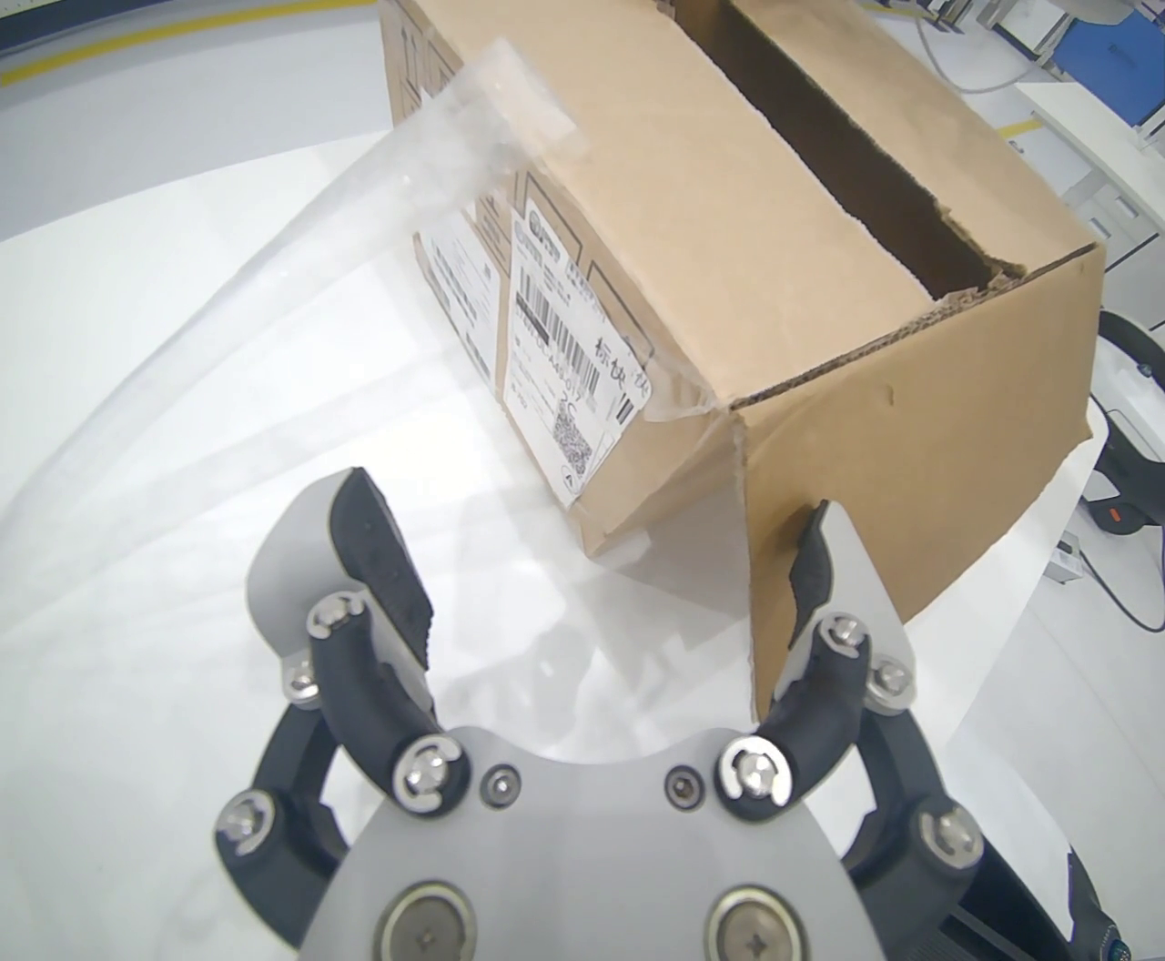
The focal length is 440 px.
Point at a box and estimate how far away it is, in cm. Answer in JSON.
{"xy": [790, 275], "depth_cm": 11.9}
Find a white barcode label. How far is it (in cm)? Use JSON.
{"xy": [576, 385], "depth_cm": 18.0}
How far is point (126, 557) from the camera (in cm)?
19.9
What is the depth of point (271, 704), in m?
0.196
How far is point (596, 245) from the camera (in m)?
0.130
